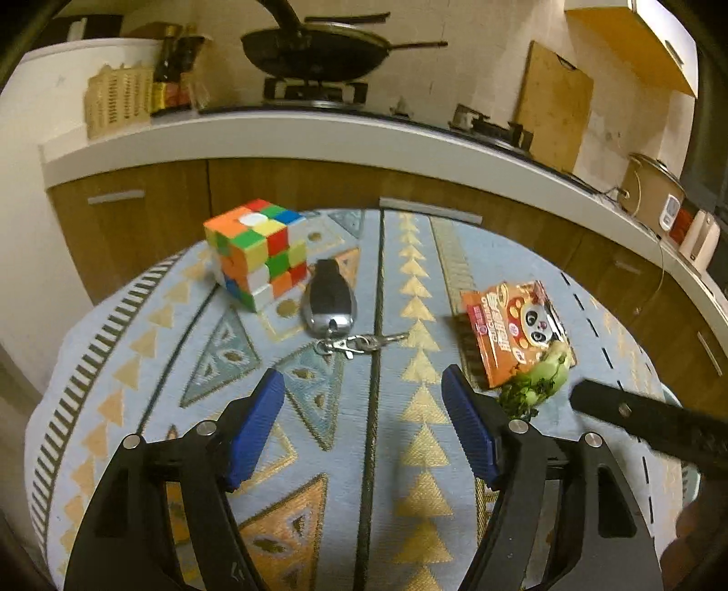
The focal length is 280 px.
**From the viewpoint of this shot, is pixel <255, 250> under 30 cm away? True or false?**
True.

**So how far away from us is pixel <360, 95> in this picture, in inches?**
18.9 in.

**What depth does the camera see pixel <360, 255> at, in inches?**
10.1 in.

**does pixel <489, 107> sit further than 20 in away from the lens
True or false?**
True.

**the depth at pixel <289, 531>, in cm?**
9.3 cm.

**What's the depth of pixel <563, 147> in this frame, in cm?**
71.8 cm.

